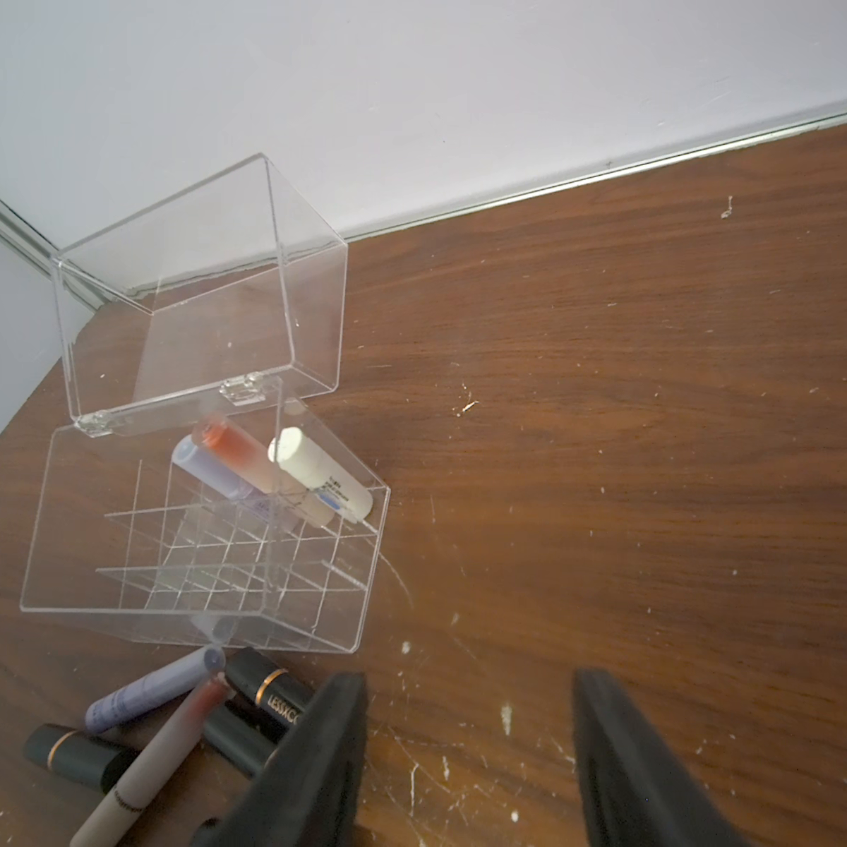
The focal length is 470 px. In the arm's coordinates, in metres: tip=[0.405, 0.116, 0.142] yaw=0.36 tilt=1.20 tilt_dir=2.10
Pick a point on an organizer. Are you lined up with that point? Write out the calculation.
Organizer: pixel (164, 548)
Where the gripper would land if it went straight down: (573, 772)
Gap right in the picture ≈ -0.271 m
Gap up in the picture ≈ 0.130 m
Picture right, in the arm's axes = (cos(yaw), sin(yaw)) = (cos(0.36), sin(0.36)) = (0.936, 0.352)
Picture up, in the arm's axes = (-sin(yaw), cos(yaw)) = (-0.352, 0.936)
Move = gap right × picture right + gap up × picture up = -0.271 × (0.936, 0.352) + 0.130 × (-0.352, 0.936) = (-0.299, 0.026) m
Target = tip + move = (0.405, 0.116) + (-0.299, 0.026) = (0.106, 0.142) m
Distance to move = √((-0.299)² + 0.026²) = 0.300 m
Lined up (within 0.02 m)? 0.300 ≥ 0.02, so no
